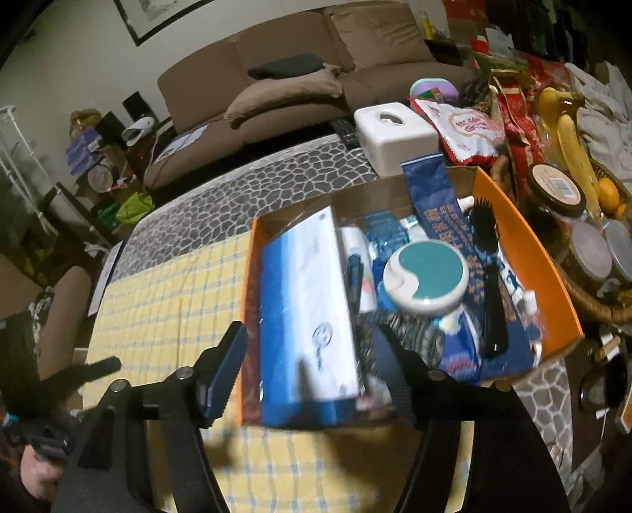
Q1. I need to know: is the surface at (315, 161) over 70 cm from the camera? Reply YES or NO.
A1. NO.

